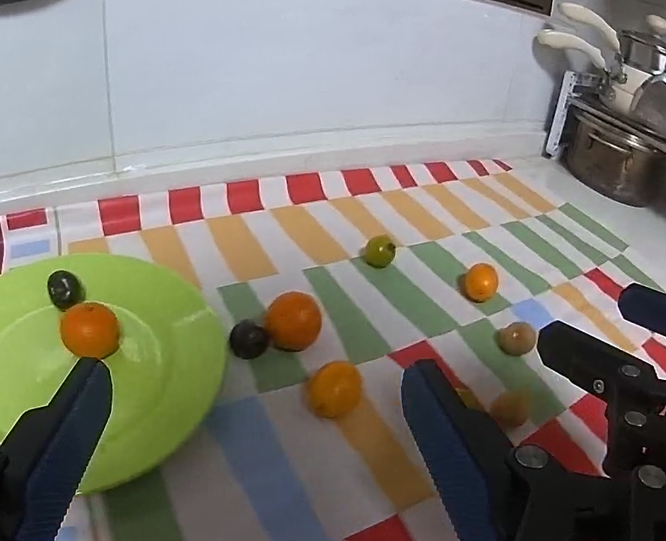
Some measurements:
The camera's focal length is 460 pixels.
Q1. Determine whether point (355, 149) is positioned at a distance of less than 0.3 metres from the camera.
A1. No.

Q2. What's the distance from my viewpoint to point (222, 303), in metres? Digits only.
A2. 0.356

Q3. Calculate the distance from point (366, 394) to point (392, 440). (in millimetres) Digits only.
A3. 40

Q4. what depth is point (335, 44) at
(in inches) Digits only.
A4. 18.5

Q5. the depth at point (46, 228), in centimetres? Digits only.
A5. 38.4

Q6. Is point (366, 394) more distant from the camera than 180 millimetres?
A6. Yes.

